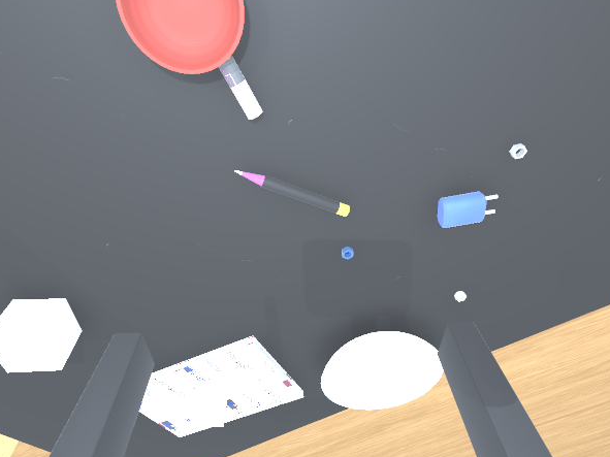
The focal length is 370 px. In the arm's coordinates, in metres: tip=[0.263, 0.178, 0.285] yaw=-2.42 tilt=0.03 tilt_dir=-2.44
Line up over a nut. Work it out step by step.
Nut: at (347, 255)
Spot straight below the gripper: (280, 86)
Error right in the image ≈ 0.070 m
Error up in the image ≈ -0.192 m
Image right, in the arm's axes = (cos(yaw), sin(yaw)) = (cos(-2.42), sin(-2.42)) = (-0.751, -0.661)
Image up, in the arm's axes = (-sin(yaw), cos(yaw)) = (0.661, -0.751)
Move = error right · image right + error up · image up = 0.070 · (-0.751, -0.661) + (-0.192) · (0.661, -0.751) = (-0.179, 0.098) m
New position = tip + move = (0.263, 0.178) + (-0.179, 0.098) = (0.084, 0.276) m
Length of the move = √((-0.179)² + 0.098²) = 0.204 m
Lined up to begin with (within 0.02 m)? 0.204 ≥ 0.02, so no
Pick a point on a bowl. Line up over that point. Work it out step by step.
Bowl: at (184, 26)
Spot straight below the gripper: (280, 86)
Error right in the image ≈ -0.072 m
Error up in the image ≈ 0.047 m
Image right, in the arm's axes = (cos(yaw), sin(yaw)) = (cos(-2.42), sin(-2.42)) = (-0.751, -0.661)
Image up, in the arm's axes = (-sin(yaw), cos(yaw)) = (0.661, -0.751)
Move = error right · image right + error up · image up = -0.072 · (-0.751, -0.661) + 0.047 · (0.661, -0.751) = (0.085, 0.012) m
New position = tip + move = (0.263, 0.178) + (0.085, 0.012) = (0.348, 0.190) m
Length of the move = √(0.085² + 0.012²) = 0.086 m
Lined up to begin with (within 0.02 m)? 0.086 ≥ 0.02, so no
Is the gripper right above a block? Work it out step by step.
Block: at (33, 335)
Spot straight below the gripper: (280, 86)
Error right in the image ≈ -0.280 m
Error up in the image ≈ -0.238 m
Image right, in the arm's axes = (cos(yaw), sin(yaw)) = (cos(-2.42), sin(-2.42)) = (-0.751, -0.661)
Image up, in the arm's axes = (-sin(yaw), cos(yaw)) = (0.661, -0.751)
Move = error right · image right + error up · image up = -0.280 · (-0.751, -0.661) + (-0.238) · (0.661, -0.751) = (0.053, 0.364) m
New position = tip + move = (0.263, 0.178) + (0.053, 0.364) = (0.316, 0.542) m
Length of the move = √(0.053² + 0.364²) = 0.368 m
Lined up (within 0.02 m)? 0.368 ≥ 0.02, so no
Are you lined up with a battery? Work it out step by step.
Battery: at (241, 88)
Spot straight below the gripper: (280, 86)
Error right in the image ≈ -0.033 m
Error up in the image ≈ 0.004 m
Image right, in the arm's axes = (cos(yaw), sin(yaw)) = (cos(-2.42), sin(-2.42)) = (-0.751, -0.661)
Image up, in the arm's axes = (-sin(yaw), cos(yaw)) = (0.661, -0.751)
Move = error right · image right + error up · image up = -0.033 · (-0.751, -0.661) + 0.004 · (0.661, -0.751) = (0.027, 0.019) m
New position = tip + move = (0.263, 0.178) + (0.027, 0.019) = (0.290, 0.197) m
Length of the move = √(0.027² + 0.019²) = 0.033 m
Lined up (within 0.02 m)? 0.033 ≥ 0.02, so no
